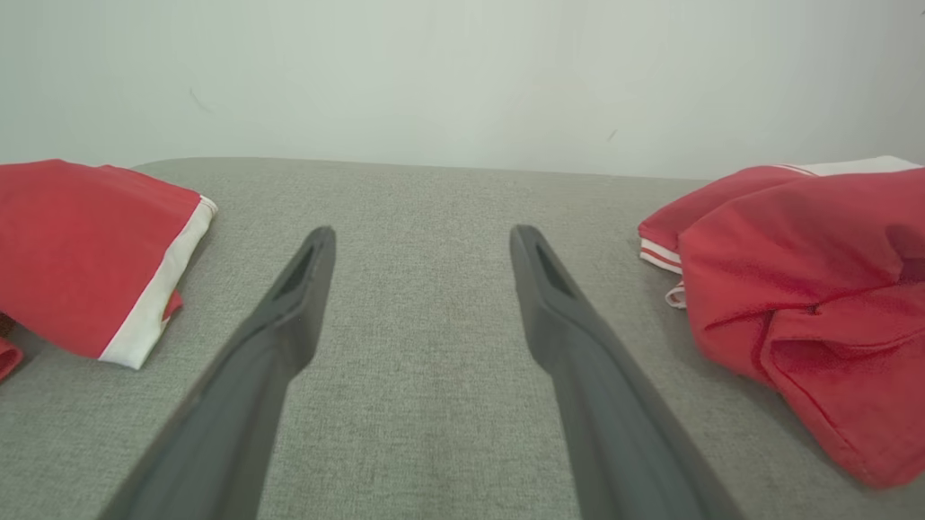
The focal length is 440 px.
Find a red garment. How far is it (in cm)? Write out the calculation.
Pixel: (833, 263)
Opposite edges: (815, 176), (818, 441)
Span in the image = √((818 − 815)² + (441 − 176)²) = 265 px
Real span ≈ 13.1 cm
Depth = focal length × real span / span in the image = 440 × 13.1 / 265 = 21.8 cm
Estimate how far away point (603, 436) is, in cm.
6.5
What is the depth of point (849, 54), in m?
0.560
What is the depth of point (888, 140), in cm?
61.3
